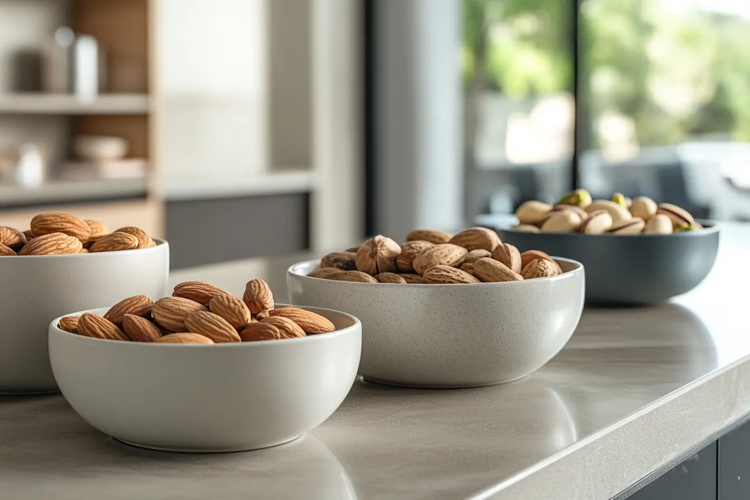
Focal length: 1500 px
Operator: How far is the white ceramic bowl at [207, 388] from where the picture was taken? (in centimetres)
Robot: 58.0
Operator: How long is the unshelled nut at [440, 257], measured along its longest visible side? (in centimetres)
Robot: 2.8
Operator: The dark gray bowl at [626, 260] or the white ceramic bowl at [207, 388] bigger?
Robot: dark gray bowl
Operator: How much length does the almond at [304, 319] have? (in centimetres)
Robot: 2.8
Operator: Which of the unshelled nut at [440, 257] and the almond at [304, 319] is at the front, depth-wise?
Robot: almond
